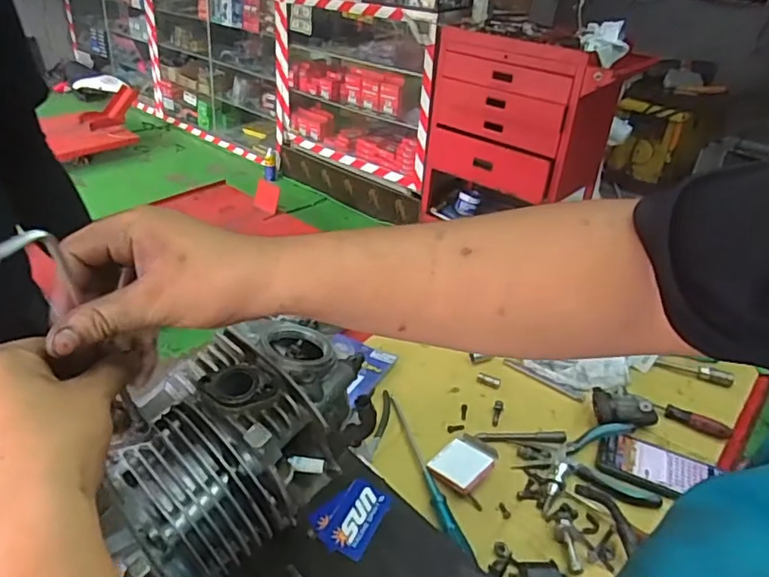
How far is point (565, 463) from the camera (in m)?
0.791
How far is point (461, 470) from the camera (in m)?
0.775
